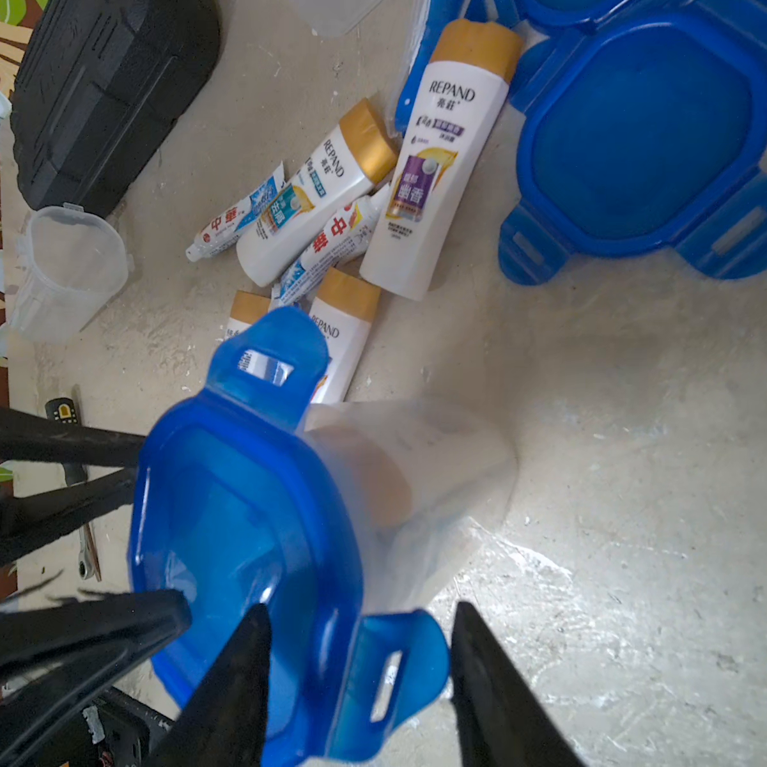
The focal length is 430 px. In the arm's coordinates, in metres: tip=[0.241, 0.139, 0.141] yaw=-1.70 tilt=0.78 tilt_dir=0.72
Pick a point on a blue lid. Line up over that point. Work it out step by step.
Blue lid: pixel (643, 100)
Where the gripper would land: (359, 628)
Error right in the picture ≈ 0.046 m
Error up in the picture ≈ 0.156 m
Picture right, in the arm's axes = (cos(yaw), sin(yaw)) = (cos(-1.70), sin(-1.70)) = (-0.129, -0.992)
Picture up, in the arm's axes = (-sin(yaw), cos(yaw)) = (0.992, -0.129)
Move = error right × picture right + error up × picture up = 0.046 × (-0.129, -0.992) + 0.156 × (0.992, -0.129) = (0.149, -0.066) m
New position = tip + move = (0.241, 0.139) + (0.149, -0.066) = (0.390, 0.073) m
Length of the move = √(0.149² + (-0.066)²) = 0.163 m
Lined up before moving (within 0.02 m)? 0.163 ≥ 0.02, so no
